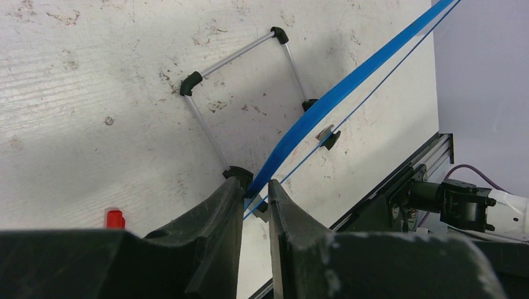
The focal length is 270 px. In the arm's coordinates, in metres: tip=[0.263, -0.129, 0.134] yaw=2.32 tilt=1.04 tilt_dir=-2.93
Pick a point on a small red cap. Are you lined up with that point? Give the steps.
Small red cap: pixel (115, 215)
Going straight down, the gripper lands at: (166, 165)
Offset right in the picture ≈ -0.045 m
Offset up in the picture ≈ -0.036 m
Picture right, in the arm's axes = (cos(yaw), sin(yaw)) = (cos(2.32), sin(2.32)) = (-0.681, 0.732)
Picture up, in the arm's axes = (-sin(yaw), cos(yaw)) = (-0.732, -0.681)
Move = offset right * picture right + offset up * picture up = -0.045 * (-0.681, 0.732) + (-0.036) * (-0.732, -0.681) = (0.057, -0.008) m
Goal = tip + move = (0.263, -0.129) + (0.057, -0.008) = (0.320, -0.137) m
Length of the move = sqrt(0.057^2 + (-0.008)^2) = 0.058 m
Lined up (within 0.02 m)? 0.058 >= 0.02, so no
